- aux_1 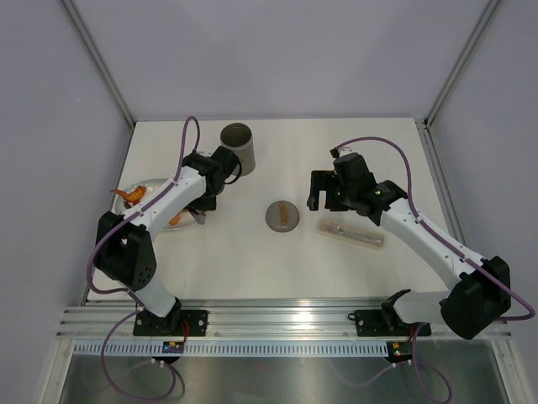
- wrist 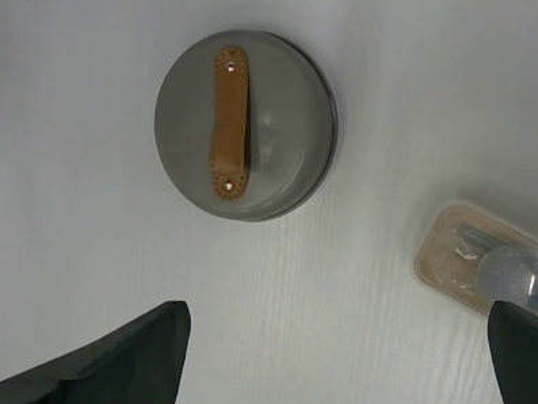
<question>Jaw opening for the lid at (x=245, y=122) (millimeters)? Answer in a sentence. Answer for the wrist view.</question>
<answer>Measured across, the lid at (x=245, y=122) comes to 106 millimeters.</answer>
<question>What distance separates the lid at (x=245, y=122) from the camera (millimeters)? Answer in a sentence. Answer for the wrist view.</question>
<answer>The estimated depth of the lid at (x=245, y=122) from the camera is 283 millimeters.</answer>
